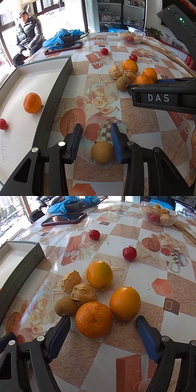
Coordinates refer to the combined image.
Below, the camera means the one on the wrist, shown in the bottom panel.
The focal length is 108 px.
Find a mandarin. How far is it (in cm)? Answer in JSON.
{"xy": [94, 320], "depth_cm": 9.3}
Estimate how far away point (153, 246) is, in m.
0.186
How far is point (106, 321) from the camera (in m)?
0.096
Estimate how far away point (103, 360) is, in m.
0.098
